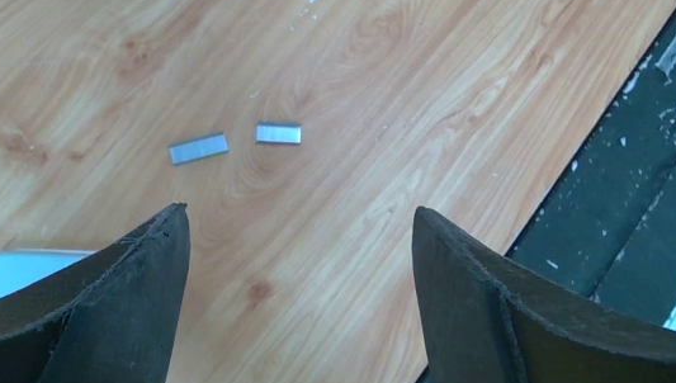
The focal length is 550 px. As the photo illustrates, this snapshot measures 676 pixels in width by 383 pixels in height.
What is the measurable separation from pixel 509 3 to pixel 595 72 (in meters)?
0.082

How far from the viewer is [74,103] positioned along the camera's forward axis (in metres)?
0.329

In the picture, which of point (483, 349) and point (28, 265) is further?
point (28, 265)

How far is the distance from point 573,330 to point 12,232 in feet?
1.090

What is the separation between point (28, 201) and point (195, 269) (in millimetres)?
109

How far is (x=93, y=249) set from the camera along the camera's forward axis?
12.88 inches

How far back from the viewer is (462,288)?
0.346 feet

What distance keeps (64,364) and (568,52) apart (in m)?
0.410

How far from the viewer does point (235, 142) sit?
34.9cm

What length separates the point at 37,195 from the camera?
0.322 m

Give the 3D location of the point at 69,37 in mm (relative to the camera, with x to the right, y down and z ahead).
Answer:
(-170, -97, 330)

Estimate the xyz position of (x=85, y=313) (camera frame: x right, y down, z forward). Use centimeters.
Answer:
(-3.6, 1.8, 7.8)

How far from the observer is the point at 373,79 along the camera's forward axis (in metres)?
0.371

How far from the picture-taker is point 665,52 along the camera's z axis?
420mm

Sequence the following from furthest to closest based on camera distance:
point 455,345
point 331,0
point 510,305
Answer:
point 331,0
point 455,345
point 510,305

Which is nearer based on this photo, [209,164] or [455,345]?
[455,345]

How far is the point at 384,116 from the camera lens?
371mm

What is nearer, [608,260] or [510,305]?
[510,305]

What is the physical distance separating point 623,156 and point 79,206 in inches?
14.67

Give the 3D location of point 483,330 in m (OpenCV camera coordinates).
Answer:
(0.024, 0.023, 0.094)

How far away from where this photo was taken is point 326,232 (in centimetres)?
35.8

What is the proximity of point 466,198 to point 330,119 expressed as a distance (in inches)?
4.20

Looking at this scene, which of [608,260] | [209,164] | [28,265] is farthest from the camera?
[608,260]
